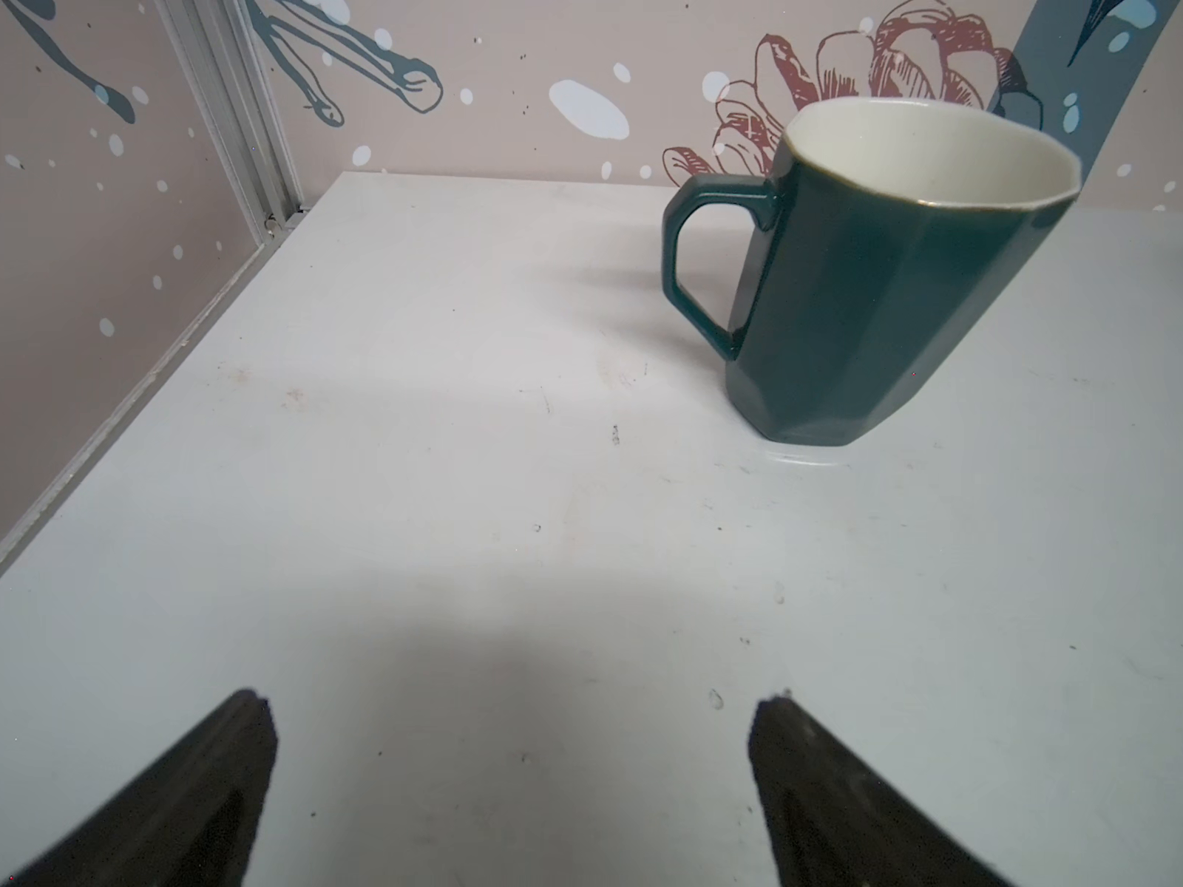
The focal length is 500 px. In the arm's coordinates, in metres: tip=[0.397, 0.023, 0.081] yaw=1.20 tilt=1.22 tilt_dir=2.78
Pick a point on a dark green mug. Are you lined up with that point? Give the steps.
Dark green mug: pixel (875, 285)
Going straight down, the gripper lands at: (523, 789)
Gap right in the picture ≈ 0.116 m
Gap up in the picture ≈ 0.114 m
Picture right, in the arm's axes = (cos(yaw), sin(yaw)) = (cos(1.20), sin(1.20)) = (0.362, 0.932)
Picture up, in the arm's axes = (-sin(yaw), cos(yaw)) = (-0.932, 0.362)
Move = gap right * picture right + gap up * picture up = 0.116 * (0.362, 0.932) + 0.114 * (-0.932, 0.362) = (-0.064, 0.149) m
Goal = tip + move = (0.397, 0.023) + (-0.064, 0.149) = (0.333, 0.172) m
Distance to move = sqrt((-0.064)^2 + 0.149^2) = 0.162 m
Lined up (within 0.02 m)? 0.162 >= 0.02, so no
